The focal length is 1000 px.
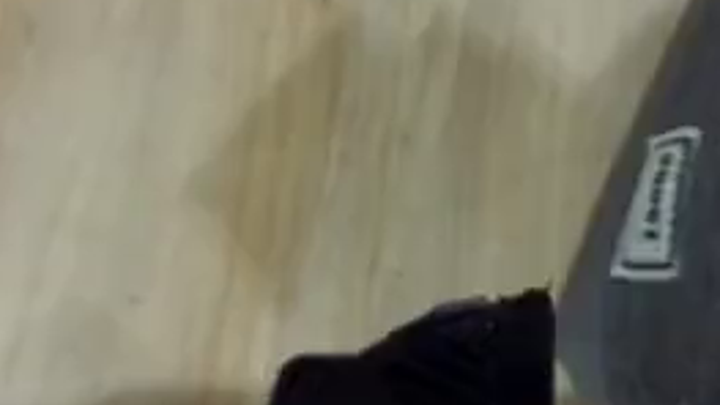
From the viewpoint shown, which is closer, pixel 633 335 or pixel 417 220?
pixel 633 335

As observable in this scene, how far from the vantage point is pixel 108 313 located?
0.898 ft

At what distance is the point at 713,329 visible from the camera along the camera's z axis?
0.205 metres

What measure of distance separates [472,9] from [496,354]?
171 mm

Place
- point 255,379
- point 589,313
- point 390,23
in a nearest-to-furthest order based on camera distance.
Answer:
1. point 589,313
2. point 255,379
3. point 390,23

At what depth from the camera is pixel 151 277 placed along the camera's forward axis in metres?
0.275

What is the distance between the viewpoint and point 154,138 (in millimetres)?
285

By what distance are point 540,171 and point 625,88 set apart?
36mm

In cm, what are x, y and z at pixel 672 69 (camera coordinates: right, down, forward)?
(8.5, -3.7, 26.3)

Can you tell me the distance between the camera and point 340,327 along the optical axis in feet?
0.887

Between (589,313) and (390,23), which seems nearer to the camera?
(589,313)

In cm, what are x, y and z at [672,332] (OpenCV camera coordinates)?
(7.0, 2.9, 21.7)

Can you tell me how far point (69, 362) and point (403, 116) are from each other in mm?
107

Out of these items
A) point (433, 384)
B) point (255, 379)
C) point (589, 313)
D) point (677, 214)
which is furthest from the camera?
point (255, 379)

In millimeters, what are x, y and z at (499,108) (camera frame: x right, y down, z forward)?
(40, -27, 284)

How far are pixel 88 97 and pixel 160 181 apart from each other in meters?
0.030

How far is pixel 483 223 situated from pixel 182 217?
0.262 ft

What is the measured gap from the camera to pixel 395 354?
0.466 feet

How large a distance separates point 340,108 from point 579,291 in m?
0.085

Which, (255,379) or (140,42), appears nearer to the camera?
(255,379)

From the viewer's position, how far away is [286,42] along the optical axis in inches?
11.44

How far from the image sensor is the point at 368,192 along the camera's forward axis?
279 mm

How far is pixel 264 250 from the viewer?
0.906 feet
